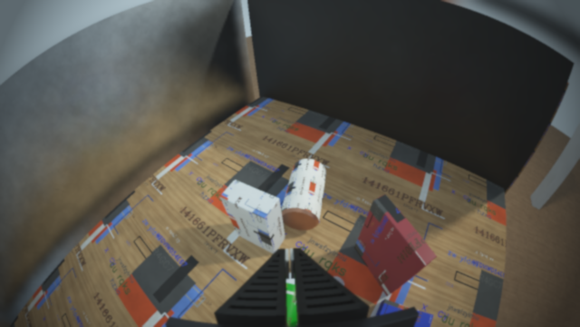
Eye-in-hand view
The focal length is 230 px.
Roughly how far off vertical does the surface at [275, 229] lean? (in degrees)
0 degrees.

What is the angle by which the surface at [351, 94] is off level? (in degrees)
90 degrees.

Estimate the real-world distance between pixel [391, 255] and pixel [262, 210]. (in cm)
17.8cm.

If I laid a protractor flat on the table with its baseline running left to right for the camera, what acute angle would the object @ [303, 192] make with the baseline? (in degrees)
78 degrees.

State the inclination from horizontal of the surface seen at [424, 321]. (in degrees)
0 degrees.

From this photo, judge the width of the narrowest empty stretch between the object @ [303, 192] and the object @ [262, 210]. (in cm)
1.4cm.

